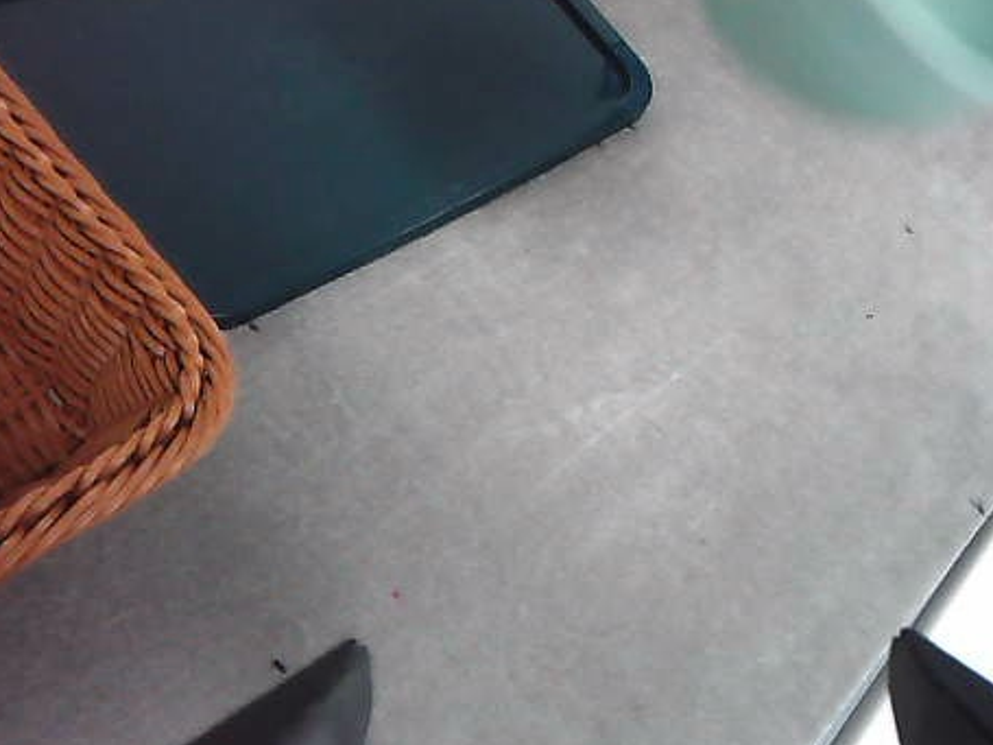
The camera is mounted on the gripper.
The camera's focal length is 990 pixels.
After going 20 inches forward, am I still short of the woven brown wicker basket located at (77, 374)? Return JSON.
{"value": false}

For alignment with the woven brown wicker basket, is a left correction of the hand required? Return JSON.
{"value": true}

